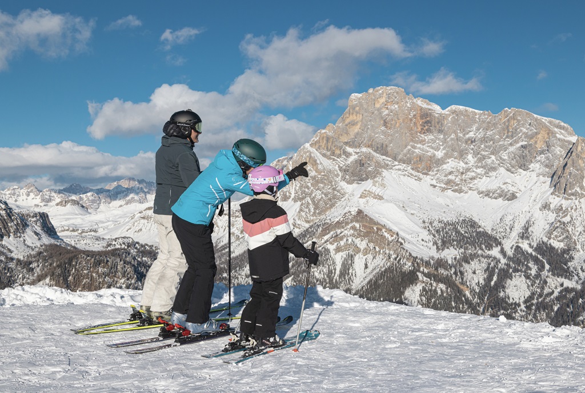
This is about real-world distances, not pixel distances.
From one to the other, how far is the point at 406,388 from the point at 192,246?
4239 mm

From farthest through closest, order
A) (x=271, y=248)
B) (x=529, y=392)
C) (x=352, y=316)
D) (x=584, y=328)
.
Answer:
(x=352, y=316) → (x=584, y=328) → (x=271, y=248) → (x=529, y=392)

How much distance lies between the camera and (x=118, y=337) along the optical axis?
781 cm

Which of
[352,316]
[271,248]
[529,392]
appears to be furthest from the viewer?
[352,316]

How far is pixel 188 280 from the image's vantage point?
7.78 metres

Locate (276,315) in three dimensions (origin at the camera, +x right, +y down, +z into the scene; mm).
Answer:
(-263, 1985, 7266)

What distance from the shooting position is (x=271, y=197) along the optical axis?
7.16 meters

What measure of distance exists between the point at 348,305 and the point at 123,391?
861 cm

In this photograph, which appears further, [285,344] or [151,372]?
[285,344]

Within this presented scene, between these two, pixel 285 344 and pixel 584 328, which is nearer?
pixel 285 344

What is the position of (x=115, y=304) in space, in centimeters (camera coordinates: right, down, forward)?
(-479, 291, 1171)

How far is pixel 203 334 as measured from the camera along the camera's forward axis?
25.4ft

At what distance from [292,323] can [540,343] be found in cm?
491

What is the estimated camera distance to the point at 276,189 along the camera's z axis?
7.20m

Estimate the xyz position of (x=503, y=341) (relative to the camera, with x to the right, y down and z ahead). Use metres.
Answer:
(3.94, 2.70, 8.09)

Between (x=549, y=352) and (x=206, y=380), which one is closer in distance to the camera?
(x=206, y=380)

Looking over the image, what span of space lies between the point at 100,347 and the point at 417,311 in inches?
322

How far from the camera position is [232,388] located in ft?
17.1

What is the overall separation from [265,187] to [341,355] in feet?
9.81

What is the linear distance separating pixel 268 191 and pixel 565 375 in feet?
16.2

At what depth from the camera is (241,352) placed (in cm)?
709

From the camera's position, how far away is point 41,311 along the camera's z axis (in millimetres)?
9852

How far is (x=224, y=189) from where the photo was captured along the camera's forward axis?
757 cm
